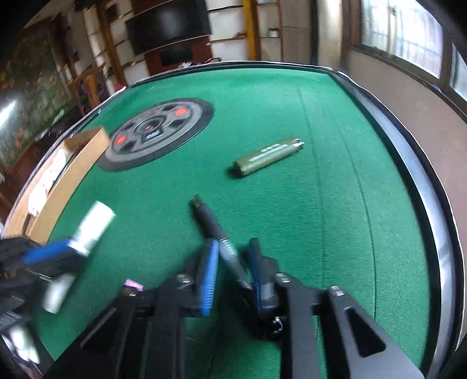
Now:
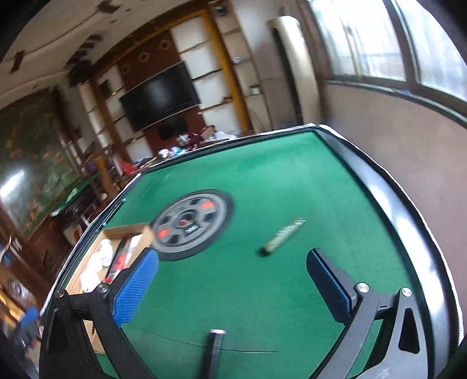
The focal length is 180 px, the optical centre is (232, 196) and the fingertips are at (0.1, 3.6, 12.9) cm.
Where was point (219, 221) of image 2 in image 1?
[186, 127]
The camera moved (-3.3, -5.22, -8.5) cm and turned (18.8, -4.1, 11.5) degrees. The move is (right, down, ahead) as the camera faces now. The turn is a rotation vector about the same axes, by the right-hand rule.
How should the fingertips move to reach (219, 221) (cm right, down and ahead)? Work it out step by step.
In image 1: (186, 127)
Lens distortion: too large to triangulate
Depth by eye ≈ 35.7 cm
Right of the camera = (x − centre x) × depth ÷ focal length = (219 − 232) × 35.7 ÷ 180 = -2.6 cm
Down from the camera = (y − centre y) × depth ÷ focal length = (221 − 196) × 35.7 ÷ 180 = 5.0 cm
Offset = (right, down, depth) − fingertips = (-2.6, 5.0, 35.7) − (0.1, 3.6, 12.9) = (-2.7, 1.4, 22.8) cm
Would closing now pinch that exact spot? no
